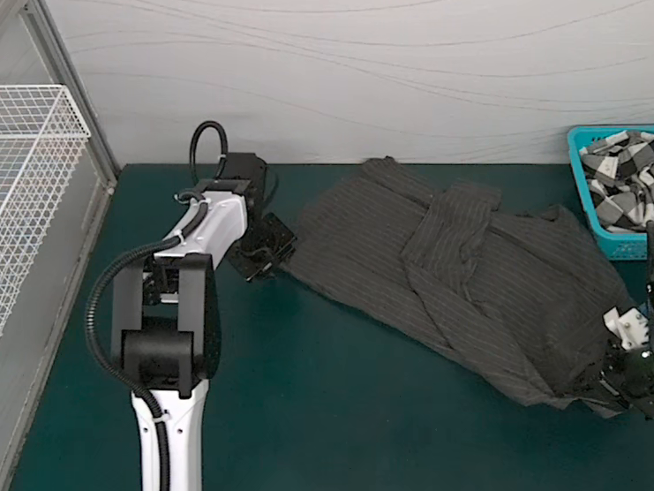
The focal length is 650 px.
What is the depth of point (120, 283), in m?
0.628
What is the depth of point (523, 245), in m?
1.103
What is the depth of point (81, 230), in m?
1.193
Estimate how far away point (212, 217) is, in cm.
74.2
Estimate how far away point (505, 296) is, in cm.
105.2
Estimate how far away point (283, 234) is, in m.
1.002
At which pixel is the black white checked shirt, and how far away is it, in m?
(639, 181), 1.117 m
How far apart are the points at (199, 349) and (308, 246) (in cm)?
49.2
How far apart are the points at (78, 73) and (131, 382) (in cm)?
69.5
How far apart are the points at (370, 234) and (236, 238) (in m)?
0.367
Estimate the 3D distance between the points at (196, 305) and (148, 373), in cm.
8.2
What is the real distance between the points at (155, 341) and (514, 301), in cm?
59.9
